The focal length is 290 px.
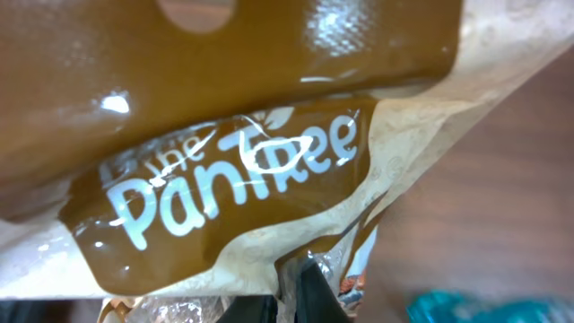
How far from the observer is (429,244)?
350mm

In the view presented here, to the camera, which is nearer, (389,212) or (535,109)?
(389,212)

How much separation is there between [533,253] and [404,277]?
174 millimetres

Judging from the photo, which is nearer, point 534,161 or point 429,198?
point 429,198

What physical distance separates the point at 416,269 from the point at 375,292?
0.058m

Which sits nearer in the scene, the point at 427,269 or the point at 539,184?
the point at 427,269

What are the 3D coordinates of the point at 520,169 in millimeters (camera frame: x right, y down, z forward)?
(330, 10, 407)

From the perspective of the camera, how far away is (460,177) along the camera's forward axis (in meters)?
0.392

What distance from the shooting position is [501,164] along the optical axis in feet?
1.334

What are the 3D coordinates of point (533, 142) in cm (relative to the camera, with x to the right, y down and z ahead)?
(36.6, -3.0, 42.8)

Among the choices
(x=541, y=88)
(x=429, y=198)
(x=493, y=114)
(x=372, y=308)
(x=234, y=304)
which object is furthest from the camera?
(x=541, y=88)

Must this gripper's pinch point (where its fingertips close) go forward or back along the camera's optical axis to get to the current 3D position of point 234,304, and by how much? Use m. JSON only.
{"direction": "back", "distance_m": 0.032}

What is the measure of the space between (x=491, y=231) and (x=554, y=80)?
0.322 meters

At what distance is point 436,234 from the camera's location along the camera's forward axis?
0.355 meters

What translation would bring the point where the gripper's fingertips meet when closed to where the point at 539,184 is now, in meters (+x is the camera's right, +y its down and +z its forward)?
(0.351, -0.003, 0.304)

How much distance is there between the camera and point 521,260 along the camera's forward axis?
0.352m

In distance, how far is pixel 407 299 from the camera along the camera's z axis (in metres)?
0.321

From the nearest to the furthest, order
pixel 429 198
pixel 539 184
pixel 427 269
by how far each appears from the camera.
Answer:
pixel 427 269
pixel 429 198
pixel 539 184

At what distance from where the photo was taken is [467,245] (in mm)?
354

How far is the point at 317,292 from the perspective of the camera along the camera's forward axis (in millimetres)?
66

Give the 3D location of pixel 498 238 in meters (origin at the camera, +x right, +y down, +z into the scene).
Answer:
(0.264, 0.095, 0.361)

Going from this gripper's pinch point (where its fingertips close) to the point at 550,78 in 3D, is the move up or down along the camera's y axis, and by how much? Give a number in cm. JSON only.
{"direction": "up", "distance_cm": 17.5}

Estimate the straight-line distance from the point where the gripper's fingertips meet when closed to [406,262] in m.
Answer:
0.292

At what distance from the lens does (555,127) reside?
44.4 centimetres

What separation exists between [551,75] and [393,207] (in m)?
0.396

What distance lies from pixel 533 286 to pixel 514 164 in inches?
6.39

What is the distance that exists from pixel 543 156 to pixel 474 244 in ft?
0.630
